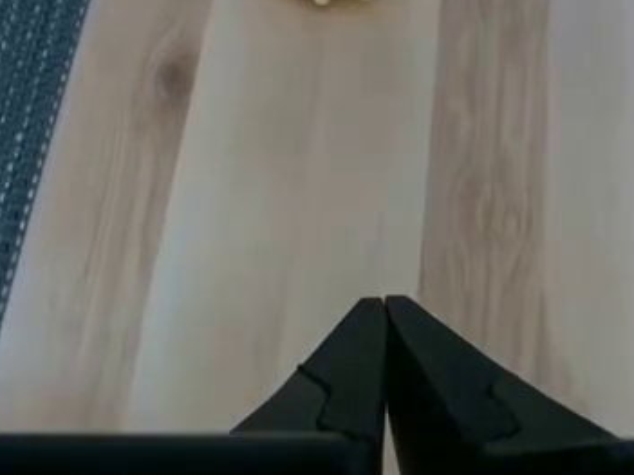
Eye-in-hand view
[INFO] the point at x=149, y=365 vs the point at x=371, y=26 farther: point at x=371, y=26
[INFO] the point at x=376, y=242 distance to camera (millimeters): 198
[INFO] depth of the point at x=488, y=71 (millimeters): 219
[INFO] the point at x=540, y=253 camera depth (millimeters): 206
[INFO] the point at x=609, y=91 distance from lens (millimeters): 226
